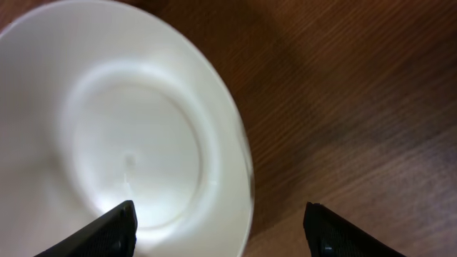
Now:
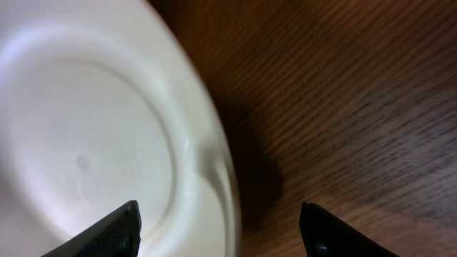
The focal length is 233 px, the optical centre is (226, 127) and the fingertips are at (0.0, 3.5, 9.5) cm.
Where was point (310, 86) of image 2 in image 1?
[298, 106]
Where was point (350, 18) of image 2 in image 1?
[323, 63]
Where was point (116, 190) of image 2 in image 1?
[152, 185]
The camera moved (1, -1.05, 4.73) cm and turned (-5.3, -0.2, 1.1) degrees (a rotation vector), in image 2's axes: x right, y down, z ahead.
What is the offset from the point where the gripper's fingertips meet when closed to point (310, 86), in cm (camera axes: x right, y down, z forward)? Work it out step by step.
In image 1: (298, 106)
Lens distortion: small
Without the rotation = (298, 106) rotated by (5.3, 0.2, -1.1) degrees = (299, 83)
Parallax in x = 299 - 310 = -11 px
Pixels from centre = 299 - 226 = 73 px
Depth = (focal length × move right - pixels from centre × move ahead) / parallax = (233 × 1 - 73 × 4.73) / (-11) = (233 - 345.29) / (-11) = -112.29 / (-11) = 10.2 cm
Right of the camera = (x - centre x) × depth / focal length = (310 - 226) × 10.2 / 233 = 3.7 cm
Down from the camera = (y - centre y) × depth / focal length = (86 - 127) × 10.2 / 233 = -1.8 cm
Offset = (right, down, depth) - fingertips = (3.7, -1.8, 10.2) - (0.0, 3.5, 9.5) = (3.7, -5.3, 0.7) cm
Is that point where the fingertips would close? no
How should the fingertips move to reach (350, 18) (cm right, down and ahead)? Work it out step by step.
In image 1: (323, 63)
Lens distortion: small
Without the rotation = (323, 63) rotated by (5.3, 0.2, -1.1) degrees = (325, 37)
Parallax in x = 325 - 350 = -25 px
Pixels from centre = 325 - 226 = 99 px
Depth = (focal length × move right - pixels from centre × move ahead) / parallax = (233 × 1 - 99 × 4.73) / (-25) = (233 - 468.27) / (-25) = -235.27 / (-25) = 9.4 cm
Right of the camera = (x - centre x) × depth / focal length = (350 - 226) × 9.4 / 233 = 5.0 cm
Down from the camera = (y - centre y) × depth / focal length = (18 - 127) × 9.4 / 233 = -4.4 cm
Offset = (right, down, depth) - fingertips = (5.0, -4.4, 9.4) - (0.0, 3.5, 9.5) = (5.0, -7.9, -0.1) cm
Is that point where the fingertips would close? no
